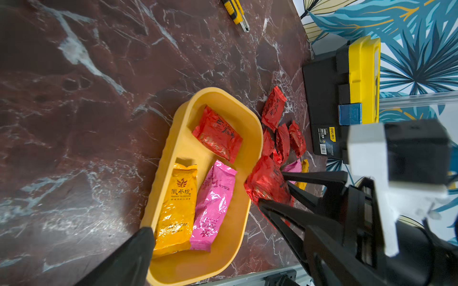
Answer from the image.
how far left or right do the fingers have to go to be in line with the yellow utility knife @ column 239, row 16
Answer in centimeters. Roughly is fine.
right by 2cm
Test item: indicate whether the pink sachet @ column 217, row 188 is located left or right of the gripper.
left
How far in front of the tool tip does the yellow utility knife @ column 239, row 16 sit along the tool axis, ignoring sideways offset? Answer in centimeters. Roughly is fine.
about 31cm
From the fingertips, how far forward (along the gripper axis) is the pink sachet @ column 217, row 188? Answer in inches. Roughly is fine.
about 6in
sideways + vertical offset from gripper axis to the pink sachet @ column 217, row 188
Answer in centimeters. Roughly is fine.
left by 2cm, then down by 10cm
